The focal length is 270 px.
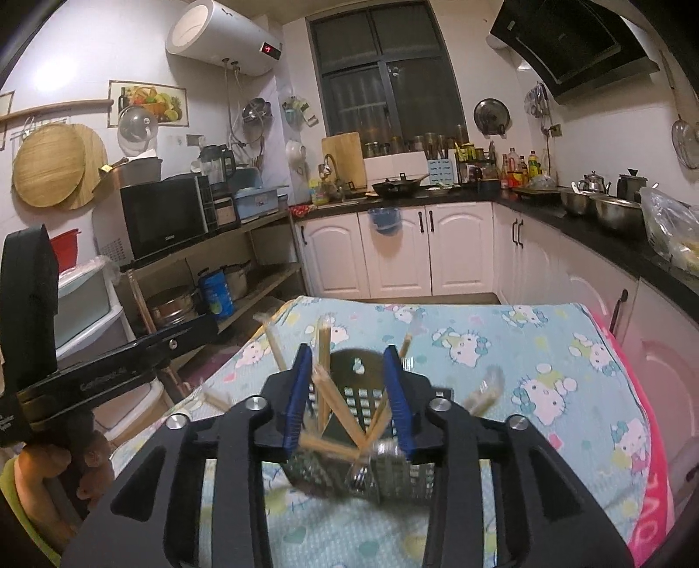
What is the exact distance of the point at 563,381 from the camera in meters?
0.295

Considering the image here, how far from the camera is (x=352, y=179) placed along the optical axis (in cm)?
198.0

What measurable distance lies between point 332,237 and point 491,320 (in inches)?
51.25

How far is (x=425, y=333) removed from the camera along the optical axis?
511mm

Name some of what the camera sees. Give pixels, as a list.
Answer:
- dark window (385, 70)

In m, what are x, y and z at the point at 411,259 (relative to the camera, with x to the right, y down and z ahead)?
(0.391, -0.171, 1.611)

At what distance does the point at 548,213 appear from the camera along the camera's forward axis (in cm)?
64.7

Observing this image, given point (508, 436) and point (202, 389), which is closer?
point (508, 436)

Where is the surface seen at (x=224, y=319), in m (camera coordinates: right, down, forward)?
(-0.536, 0.141, 1.078)

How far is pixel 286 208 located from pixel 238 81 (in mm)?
1101

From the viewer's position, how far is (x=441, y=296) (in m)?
1.659

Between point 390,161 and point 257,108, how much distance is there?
109.8 centimetres

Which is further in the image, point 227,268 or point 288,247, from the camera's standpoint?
point 288,247

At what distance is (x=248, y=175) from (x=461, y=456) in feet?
5.805

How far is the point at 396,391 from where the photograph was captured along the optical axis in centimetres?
9.0

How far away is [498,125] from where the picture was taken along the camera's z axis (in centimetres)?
150.9

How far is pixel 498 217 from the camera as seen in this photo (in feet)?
4.216

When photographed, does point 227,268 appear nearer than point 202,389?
No
